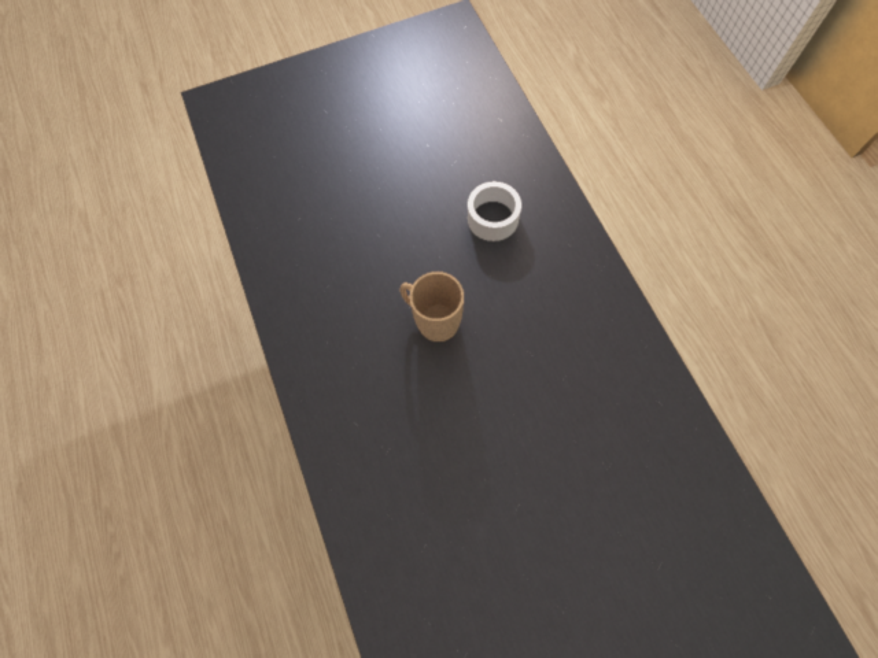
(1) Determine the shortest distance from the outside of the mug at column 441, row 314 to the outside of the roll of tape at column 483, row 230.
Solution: 0.14 metres
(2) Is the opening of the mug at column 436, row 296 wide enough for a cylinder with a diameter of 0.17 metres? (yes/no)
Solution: No
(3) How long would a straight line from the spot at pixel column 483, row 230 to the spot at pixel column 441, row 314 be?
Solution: 0.17 metres
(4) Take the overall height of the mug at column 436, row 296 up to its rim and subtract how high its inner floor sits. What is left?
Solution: 0.11 metres
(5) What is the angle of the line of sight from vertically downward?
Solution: 21 deg
